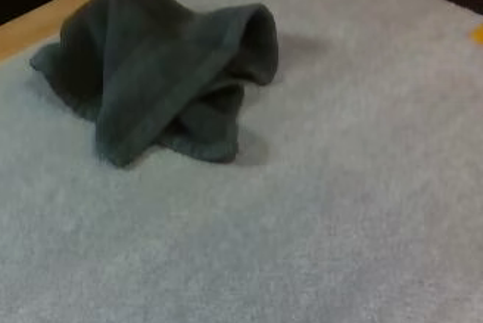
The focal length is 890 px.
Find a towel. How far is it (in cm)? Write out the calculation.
Location: (152, 70)
Edges: (41, 50), (242, 97)
Span in the image = √((242 - 41)² + (97 - 50)²) = 206 px
Physical span ≈ 16.4 cm
Distance from the camera = focal length × physical span / span in the image = 890 × 16.4 / 206 = 70.9 cm
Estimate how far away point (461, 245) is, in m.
0.554
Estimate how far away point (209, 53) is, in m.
0.703
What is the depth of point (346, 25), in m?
0.731
